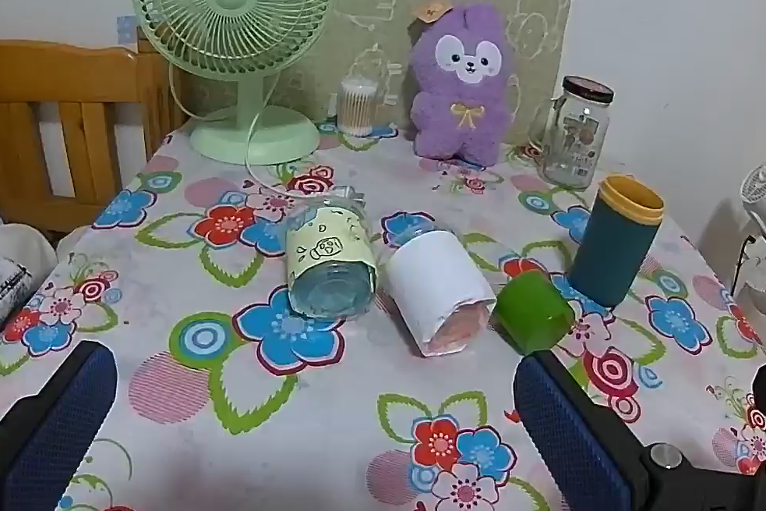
Tell me the distance between the camera and the white-wrapped cup at pixel (434, 282). Use millimeters.
=> Somewhere near 311 mm.
With the gripper opened to 30 mm, will the white-wrapped cup at pixel (434, 282) fit between the fingers? True or false?
=> false
How far back from the lens is the purple plush? Use millimeters.
=> It's 581 mm away.
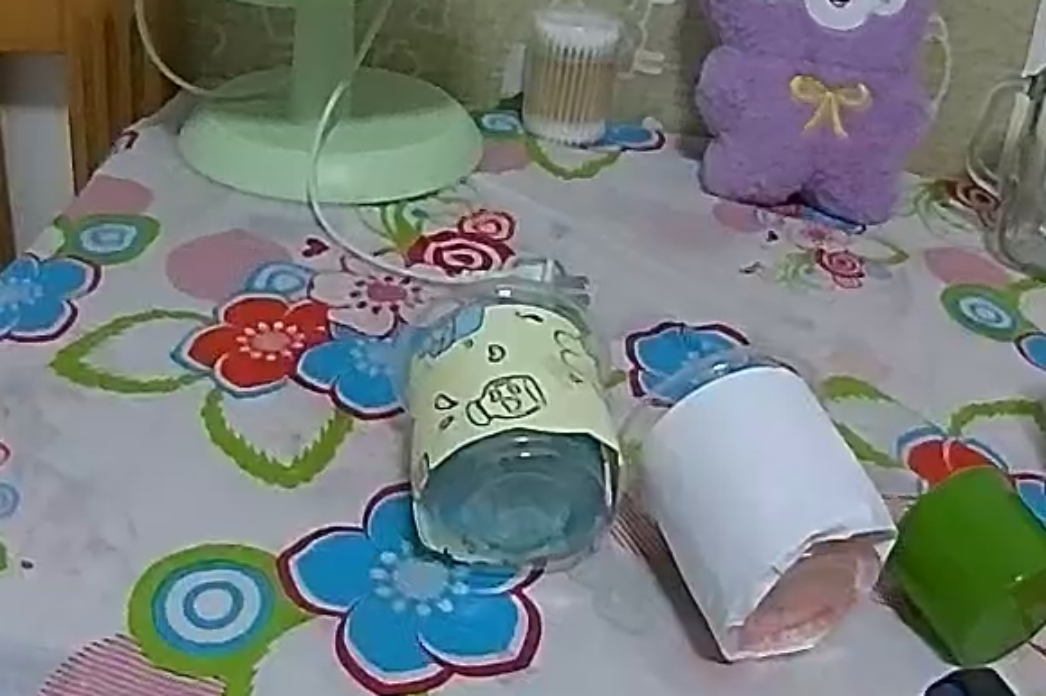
Tell me the distance between the camera and the white-wrapped cup at pixel (774, 527). Use millimeters.
=> Somewhere near 298 mm.
